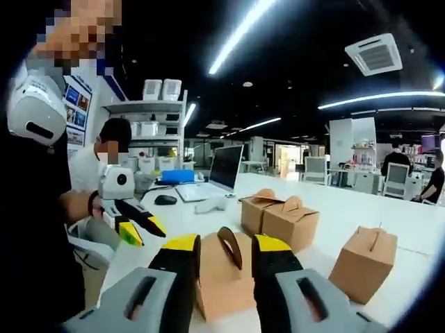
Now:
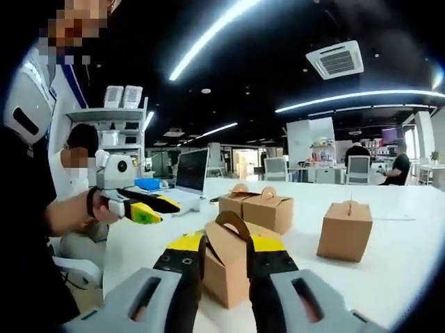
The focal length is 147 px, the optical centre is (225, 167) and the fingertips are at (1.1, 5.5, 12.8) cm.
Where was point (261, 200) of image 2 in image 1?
[283, 211]
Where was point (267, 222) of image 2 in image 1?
[283, 237]
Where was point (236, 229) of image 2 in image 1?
[231, 247]
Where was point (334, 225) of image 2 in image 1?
[352, 259]
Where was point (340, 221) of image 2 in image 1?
[358, 257]
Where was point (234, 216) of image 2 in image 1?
[230, 234]
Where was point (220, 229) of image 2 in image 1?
[217, 243]
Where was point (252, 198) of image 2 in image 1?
[274, 207]
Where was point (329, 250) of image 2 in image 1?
[338, 284]
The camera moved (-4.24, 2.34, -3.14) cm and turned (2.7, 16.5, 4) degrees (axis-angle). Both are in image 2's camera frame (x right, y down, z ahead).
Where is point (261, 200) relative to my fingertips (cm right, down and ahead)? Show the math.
Same point in image 1: (283, 211)
Lens distortion: too large to triangulate
Depth by eye ~ 33.8 cm
Right of the camera ~ 8.6 cm
Down from the camera ~ 7.9 cm
Offset = (right, down, depth) - fingertips = (8.6, 7.9, 33.8) - (1.1, 5.5, 12.8) = (7.5, 2.4, 21.0) cm
If I closed now, would that point be between the fingertips? no
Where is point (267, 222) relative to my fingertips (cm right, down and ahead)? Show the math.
Same point in image 1: (283, 237)
Lens distortion: too large to triangulate
Depth by eye ~ 30.0 cm
Right of the camera ~ 9.2 cm
Down from the camera ~ 12.2 cm
Offset = (right, down, depth) - fingertips = (9.2, 12.2, 30.0) - (1.1, 5.5, 12.8) = (8.1, 6.7, 17.2) cm
If I closed now, would that point be between the fingertips? no
